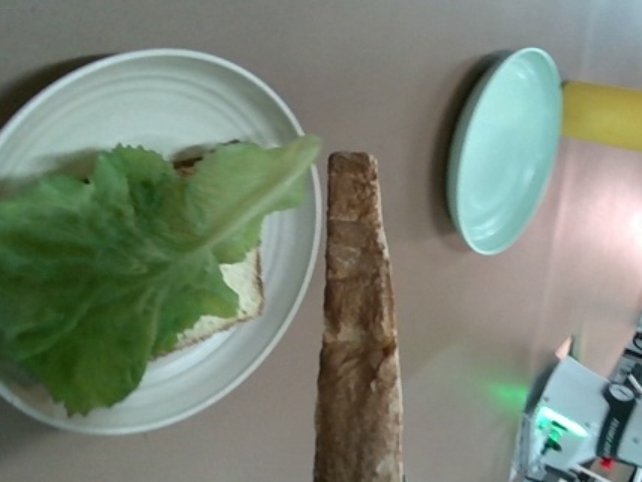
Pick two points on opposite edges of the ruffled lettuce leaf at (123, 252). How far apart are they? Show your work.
Actual size ≈ 14.2 cm
Edge pixels: (0, 346), (261, 149)
Size in the image = √((261 - 0)² + (346 - 149)²) = 327 px
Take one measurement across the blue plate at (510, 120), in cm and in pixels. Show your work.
Actual size ≈ 19.3 cm
Edge pixels: (475, 250), (532, 49)
Size in the image = √((532 - 475)² + (250 - 49)²) = 209 px
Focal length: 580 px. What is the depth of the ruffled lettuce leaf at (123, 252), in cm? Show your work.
Distance = focal length · actual size / size in the image = 580 · 14.2 / 327 = 25.2 cm
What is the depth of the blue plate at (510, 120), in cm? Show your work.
Distance = focal length · actual size / size in the image = 580 · 19.3 / 209 = 53.6 cm
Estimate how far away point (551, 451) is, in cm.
99.9
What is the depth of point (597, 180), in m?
0.901
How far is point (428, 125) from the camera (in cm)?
48.2
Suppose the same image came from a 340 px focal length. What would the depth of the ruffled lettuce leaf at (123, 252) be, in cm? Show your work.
Distance = focal length · actual size / size in the image = 340 · 14.2 / 327 = 14.8 cm
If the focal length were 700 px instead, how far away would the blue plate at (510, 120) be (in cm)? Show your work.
Distance = focal length · actual size / size in the image = 700 · 19.3 / 209 = 64.6 cm
